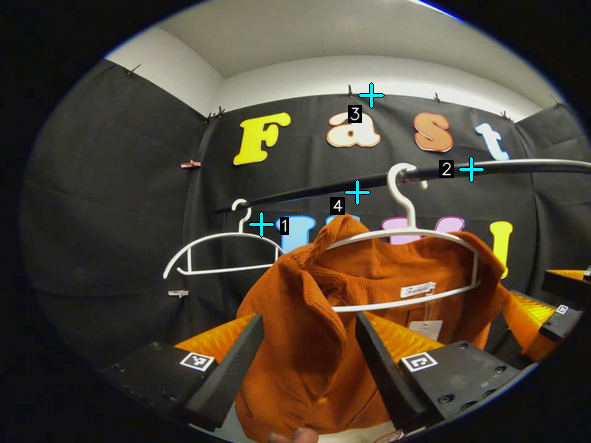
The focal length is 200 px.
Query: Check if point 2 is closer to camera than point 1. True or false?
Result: True
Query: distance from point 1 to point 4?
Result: That's roughly 0.418 m.
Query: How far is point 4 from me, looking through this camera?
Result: Approximately 0.735 m.
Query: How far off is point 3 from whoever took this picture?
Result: It's roughly 0.797 m from the lens.
